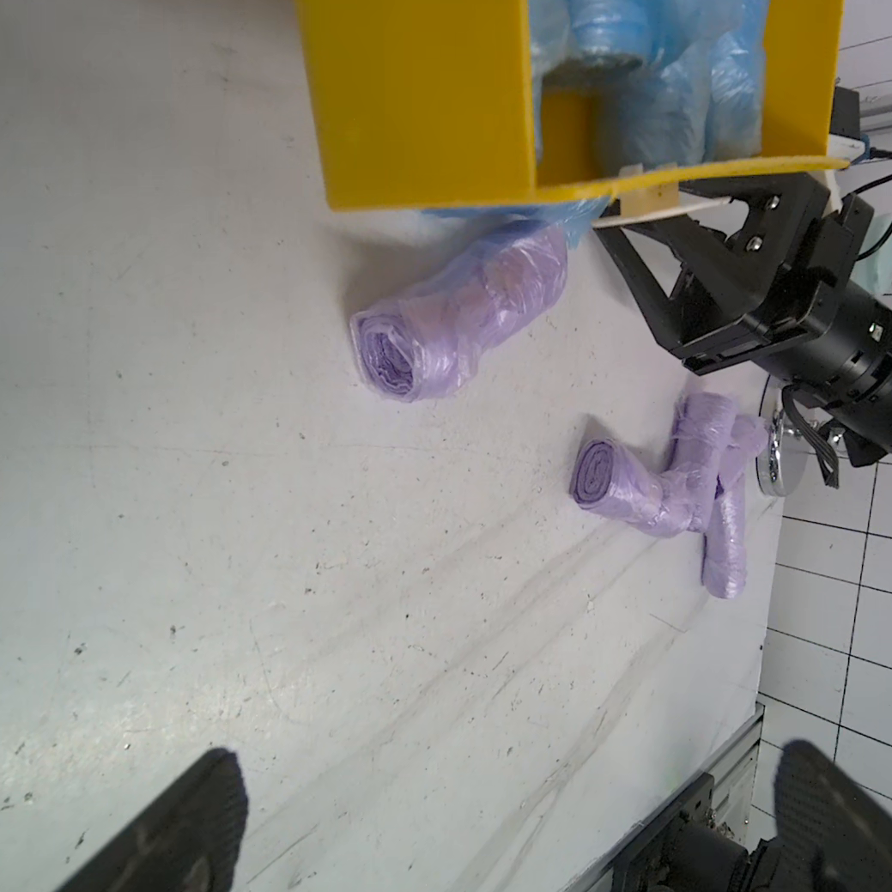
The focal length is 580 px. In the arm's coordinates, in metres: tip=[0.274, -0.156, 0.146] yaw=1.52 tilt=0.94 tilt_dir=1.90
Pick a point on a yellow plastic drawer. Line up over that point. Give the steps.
Yellow plastic drawer: at (412, 5)
Where the gripper would land: (156, 572)
Offset right in the picture: about 0.006 m
Offset up in the picture: about 0.115 m
Picture right, in the arm's axes = (cos(yaw), sin(yaw)) = (cos(1.52), sin(1.52)) = (0.051, 0.999)
Picture up, in the arm's axes = (-sin(yaw), cos(yaw)) = (-0.999, 0.051)
Move = offset right * picture right + offset up * picture up = 0.006 * (0.051, 0.999) + 0.115 * (-0.999, 0.051) = (-0.115, 0.012) m
Goal = tip + move = (0.274, -0.156) + (-0.115, 0.012) = (0.159, -0.144) m
Distance to move = sqrt((-0.115)^2 + 0.012^2) = 0.116 m
Already lined up (within 0.02 m)? 0.116 >= 0.02, so no
